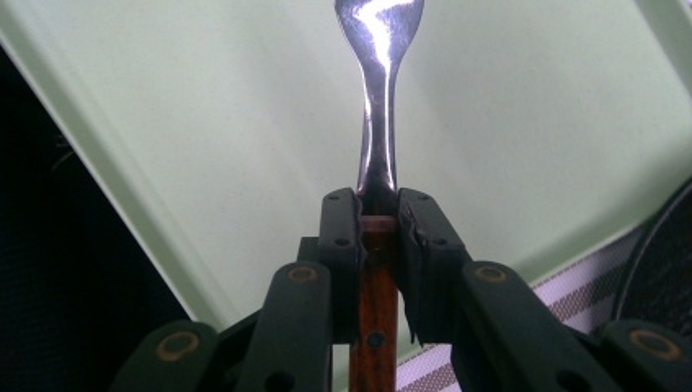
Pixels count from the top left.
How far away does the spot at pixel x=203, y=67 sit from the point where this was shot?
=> 17.8 cm
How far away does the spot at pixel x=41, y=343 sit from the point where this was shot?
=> 18.0 cm
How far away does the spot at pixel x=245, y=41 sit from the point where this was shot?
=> 17.6 cm
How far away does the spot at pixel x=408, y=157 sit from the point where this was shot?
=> 17.8 cm
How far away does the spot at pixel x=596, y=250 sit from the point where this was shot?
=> 17.4 cm
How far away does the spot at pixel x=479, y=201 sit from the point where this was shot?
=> 17.9 cm
